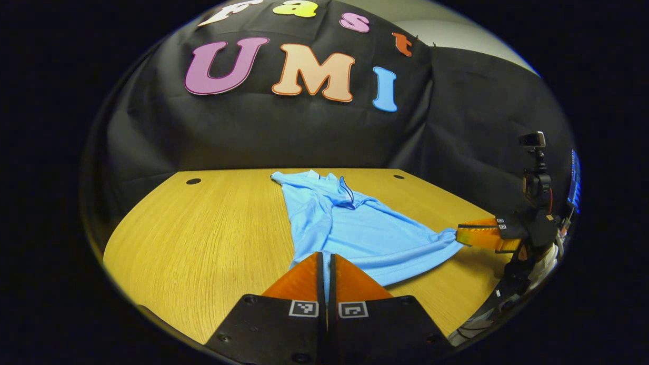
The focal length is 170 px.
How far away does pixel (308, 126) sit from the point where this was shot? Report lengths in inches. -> The depth is 24.6 inches.
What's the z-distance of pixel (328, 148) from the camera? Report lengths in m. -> Estimated at 0.698 metres.
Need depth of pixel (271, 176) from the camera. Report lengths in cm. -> About 51.2 centimetres from the camera.
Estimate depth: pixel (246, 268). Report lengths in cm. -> Maybe 18.4 centimetres.
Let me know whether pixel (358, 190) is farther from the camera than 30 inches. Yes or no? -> no
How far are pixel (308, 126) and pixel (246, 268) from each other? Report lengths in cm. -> That's roughly 58.4 centimetres.
